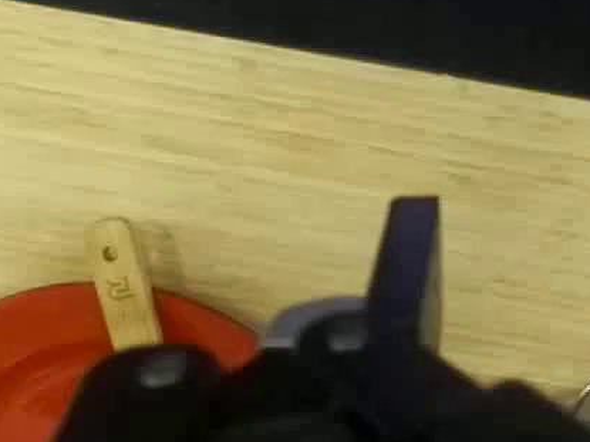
> Depth estimate for the wooden spatula seen at (120, 286), please. (Unit: inches)
Roughly 22.1 in from the viewpoint.
> how far away is the wooden spatula seen at (120, 286) from the spot at pixel (299, 141)
(Unit: inches)
Best guess: 4.5 in.
> Compared with the spot at pixel (84, 275), is the spot at pixel (461, 4) closer to the camera? True or false?
False
> When you look at this photo, can you tell me which of the two, the spot at pixel (174, 226) or the spot at pixel (502, 20), is positioned farther away from the camera that took it?
The spot at pixel (502, 20) is further.
> Find the distance between the spot at pixel (299, 141) and the camera. (Unit: inches)
21.5 in, roughly.
